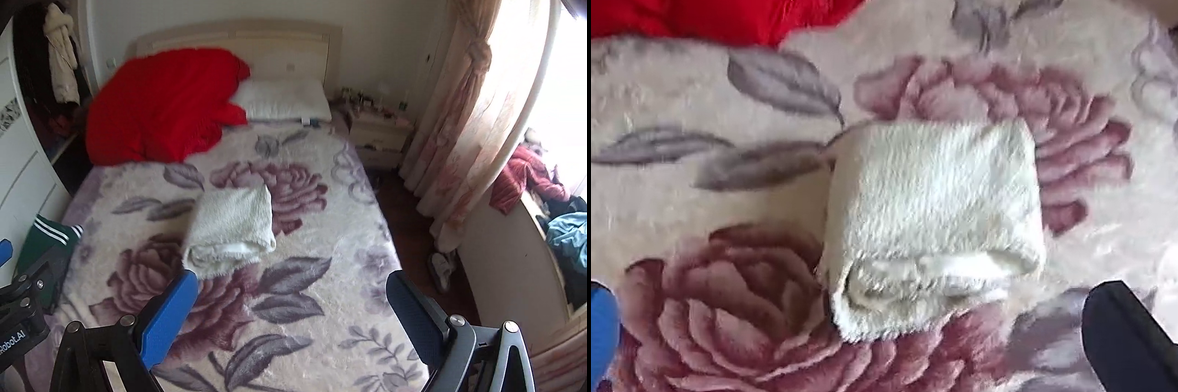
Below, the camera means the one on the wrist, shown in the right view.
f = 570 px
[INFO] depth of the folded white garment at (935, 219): 22.9 inches
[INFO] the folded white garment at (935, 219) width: 9.3 inches
